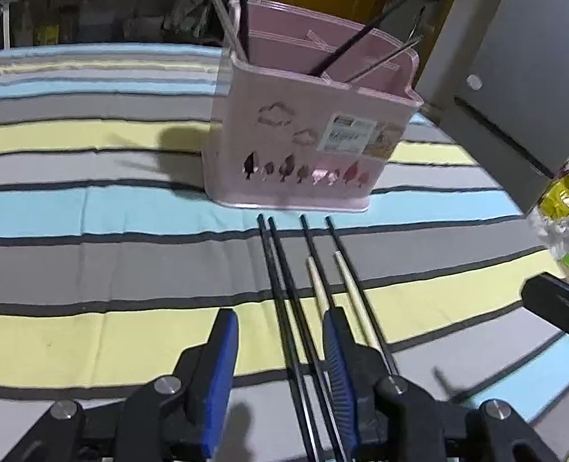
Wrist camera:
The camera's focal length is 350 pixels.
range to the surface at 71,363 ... 5.9in
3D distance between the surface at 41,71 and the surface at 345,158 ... 15.9in
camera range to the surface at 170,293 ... 7.8in
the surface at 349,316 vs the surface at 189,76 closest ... the surface at 349,316
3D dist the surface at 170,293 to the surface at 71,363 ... 2.9in
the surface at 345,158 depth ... 10.3in
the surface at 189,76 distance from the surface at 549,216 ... 54.1in
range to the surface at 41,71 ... 13.6in
